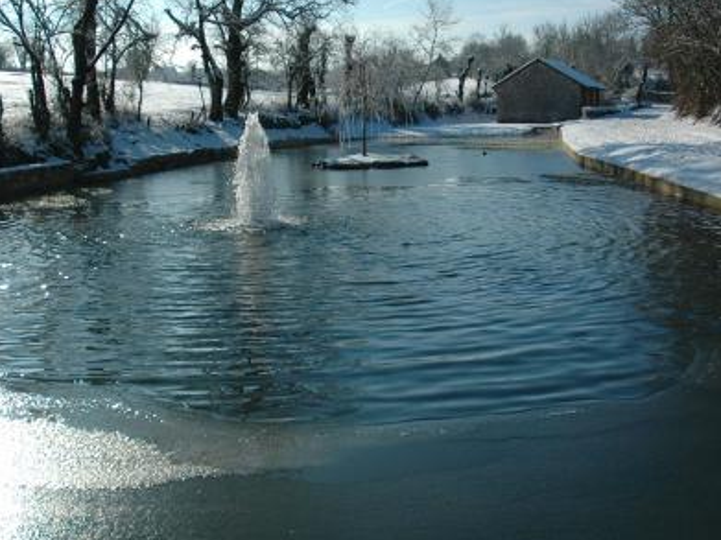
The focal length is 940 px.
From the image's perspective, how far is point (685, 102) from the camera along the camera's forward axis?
49473 millimetres

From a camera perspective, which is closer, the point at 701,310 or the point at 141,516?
the point at 141,516

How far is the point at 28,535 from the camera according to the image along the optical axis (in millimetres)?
4300

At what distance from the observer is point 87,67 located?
1144 inches

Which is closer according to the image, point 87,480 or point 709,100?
point 87,480

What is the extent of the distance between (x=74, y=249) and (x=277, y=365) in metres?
6.84

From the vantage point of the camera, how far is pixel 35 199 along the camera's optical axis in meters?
20.7

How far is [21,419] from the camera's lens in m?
5.87

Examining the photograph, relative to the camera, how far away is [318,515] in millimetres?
4584

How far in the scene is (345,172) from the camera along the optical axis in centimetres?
2751

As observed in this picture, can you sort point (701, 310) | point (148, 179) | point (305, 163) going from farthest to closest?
point (305, 163), point (148, 179), point (701, 310)

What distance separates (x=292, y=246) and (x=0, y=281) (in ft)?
12.9

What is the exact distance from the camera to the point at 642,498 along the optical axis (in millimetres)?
4727

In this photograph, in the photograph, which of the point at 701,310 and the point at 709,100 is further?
the point at 709,100

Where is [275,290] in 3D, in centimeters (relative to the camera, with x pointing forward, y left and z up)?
(985, 89, -21)

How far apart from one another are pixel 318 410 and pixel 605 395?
195 centimetres

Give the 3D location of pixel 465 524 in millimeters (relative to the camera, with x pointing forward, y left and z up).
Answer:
(4456, -498, -1207)

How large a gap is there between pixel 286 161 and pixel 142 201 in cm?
1470

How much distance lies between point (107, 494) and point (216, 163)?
29.4 m

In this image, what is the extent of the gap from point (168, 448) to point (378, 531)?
5.15 ft

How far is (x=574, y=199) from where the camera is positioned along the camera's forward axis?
1843 cm

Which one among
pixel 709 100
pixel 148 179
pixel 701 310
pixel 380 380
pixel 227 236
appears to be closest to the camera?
pixel 380 380

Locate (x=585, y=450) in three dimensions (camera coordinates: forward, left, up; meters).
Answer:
(5.35, -1.28, -1.03)
